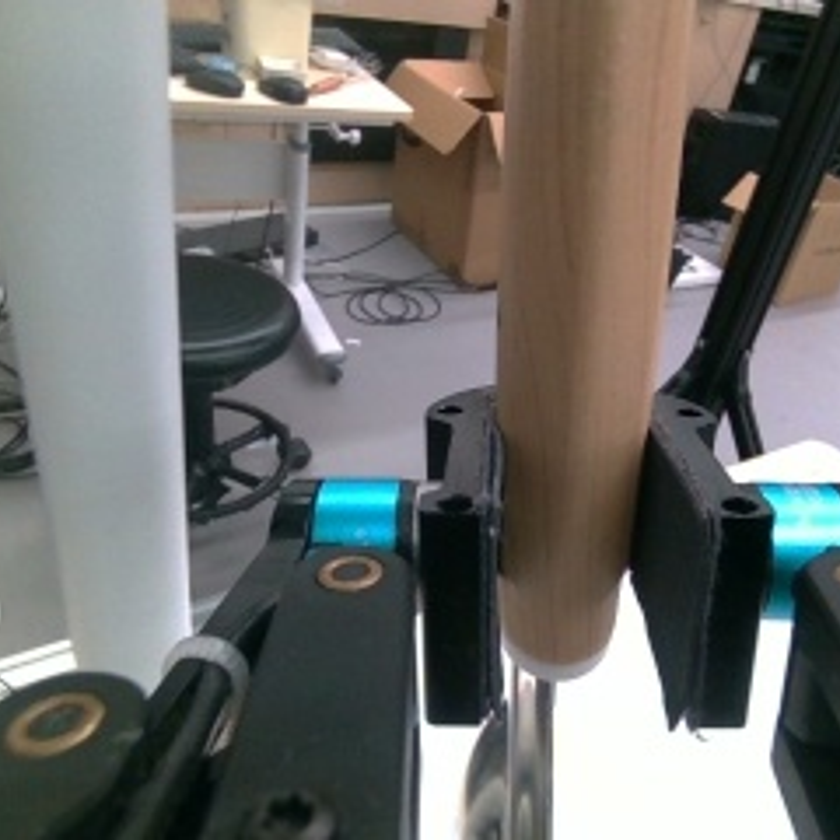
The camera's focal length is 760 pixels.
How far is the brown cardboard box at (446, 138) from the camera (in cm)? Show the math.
Actual size ≈ 64.5 cm
Edge pixels: (446, 61), (446, 271)
Size in pixels = 271 - 61 = 210 px
Depth = focal length · actual size / size in pixels = 760 · 64.5 / 210 = 233.4 cm
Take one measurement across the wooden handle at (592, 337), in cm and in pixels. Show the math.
Actual size ≈ 1.9 cm
Edge pixels: (503, 332), (656, 342)
Size in pixels = √((656 - 503)² + (342 - 332)²) = 153 px
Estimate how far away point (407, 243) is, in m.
2.517
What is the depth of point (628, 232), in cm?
8.4
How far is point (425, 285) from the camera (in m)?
2.301
